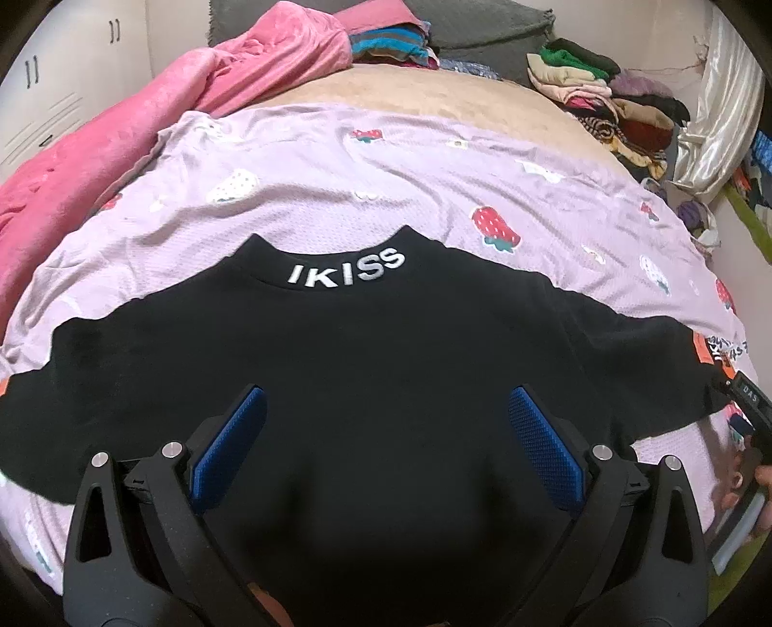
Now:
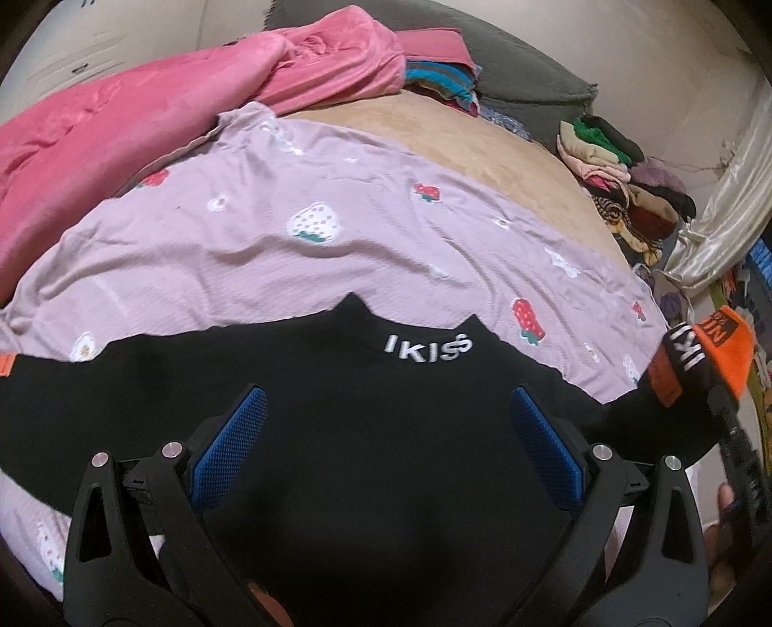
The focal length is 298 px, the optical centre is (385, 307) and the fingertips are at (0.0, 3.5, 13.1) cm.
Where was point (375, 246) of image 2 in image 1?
[287, 188]
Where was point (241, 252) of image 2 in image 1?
[158, 230]
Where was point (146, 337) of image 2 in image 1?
[79, 320]
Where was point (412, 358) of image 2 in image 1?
[321, 284]
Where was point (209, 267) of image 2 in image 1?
[134, 253]
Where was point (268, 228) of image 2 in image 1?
[188, 205]
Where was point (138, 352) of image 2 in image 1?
[71, 333]
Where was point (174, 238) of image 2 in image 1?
[113, 240]
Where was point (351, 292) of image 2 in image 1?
[254, 234]
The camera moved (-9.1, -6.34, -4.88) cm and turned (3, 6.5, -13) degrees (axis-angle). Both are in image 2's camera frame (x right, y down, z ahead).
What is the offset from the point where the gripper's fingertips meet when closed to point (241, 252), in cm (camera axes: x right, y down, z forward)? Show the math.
Match in image 1: (158, 230)
Lens distortion: too large to triangulate
Depth: about 25.4 cm
Right of the camera: about -13.6 cm
Down from the camera: about -5.2 cm
Offset = (right, down, depth) - fingertips = (-13.6, -5.2, 25.4) - (0.0, 3.5, 13.1) = (-13.6, -8.7, 12.3) cm
Is that point where the fingertips would close? no
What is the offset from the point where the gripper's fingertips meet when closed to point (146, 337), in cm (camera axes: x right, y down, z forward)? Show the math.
Match in image 1: (79, 320)
Lens distortion: too large to triangulate
Depth: about 16.6 cm
Right of the camera: about -17.6 cm
Down from the camera: about 2.2 cm
Offset = (right, down, depth) - fingertips = (-17.6, 2.2, 16.6) - (0.0, 3.5, 13.1) = (-17.6, -1.3, 3.5) cm
Is that point where the fingertips would close? no
